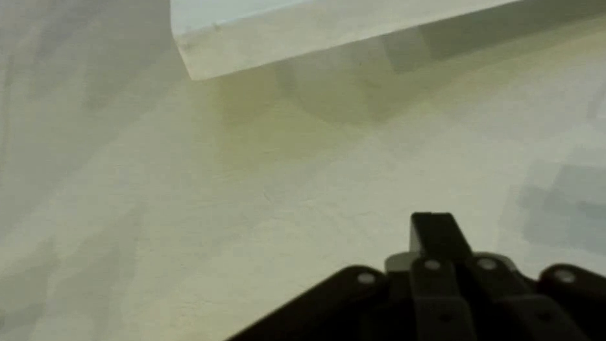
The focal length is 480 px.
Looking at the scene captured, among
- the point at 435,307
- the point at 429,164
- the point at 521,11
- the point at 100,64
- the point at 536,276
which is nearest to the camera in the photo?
the point at 435,307

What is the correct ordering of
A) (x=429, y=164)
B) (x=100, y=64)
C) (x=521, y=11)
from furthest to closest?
(x=100, y=64), (x=521, y=11), (x=429, y=164)

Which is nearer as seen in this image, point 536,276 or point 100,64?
point 536,276

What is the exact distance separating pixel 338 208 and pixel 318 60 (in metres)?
0.13

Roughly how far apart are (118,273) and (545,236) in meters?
0.26

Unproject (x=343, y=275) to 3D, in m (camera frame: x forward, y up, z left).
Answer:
(0.120, -0.027, -0.010)

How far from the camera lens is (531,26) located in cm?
31.3

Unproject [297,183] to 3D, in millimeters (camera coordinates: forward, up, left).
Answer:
(305, -8, 3)

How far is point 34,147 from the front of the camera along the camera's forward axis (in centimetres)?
41.2

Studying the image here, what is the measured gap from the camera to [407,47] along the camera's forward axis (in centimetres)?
33.8

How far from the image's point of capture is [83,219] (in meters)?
0.35

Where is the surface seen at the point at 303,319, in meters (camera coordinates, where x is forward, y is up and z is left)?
(0.103, -0.032, 0.000)

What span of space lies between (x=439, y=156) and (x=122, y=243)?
21.2 centimetres

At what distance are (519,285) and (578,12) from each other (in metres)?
0.27

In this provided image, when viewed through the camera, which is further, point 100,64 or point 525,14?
point 100,64

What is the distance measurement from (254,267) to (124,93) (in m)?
0.21

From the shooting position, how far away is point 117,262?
31.9 cm

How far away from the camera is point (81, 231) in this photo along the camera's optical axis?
1.125 ft

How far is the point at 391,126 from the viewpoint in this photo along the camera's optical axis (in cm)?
30.5

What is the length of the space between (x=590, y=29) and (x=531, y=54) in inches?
1.64

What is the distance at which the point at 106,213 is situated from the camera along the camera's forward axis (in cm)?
34.4

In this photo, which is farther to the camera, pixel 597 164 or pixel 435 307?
pixel 597 164

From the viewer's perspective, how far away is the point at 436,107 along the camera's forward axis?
30.2cm
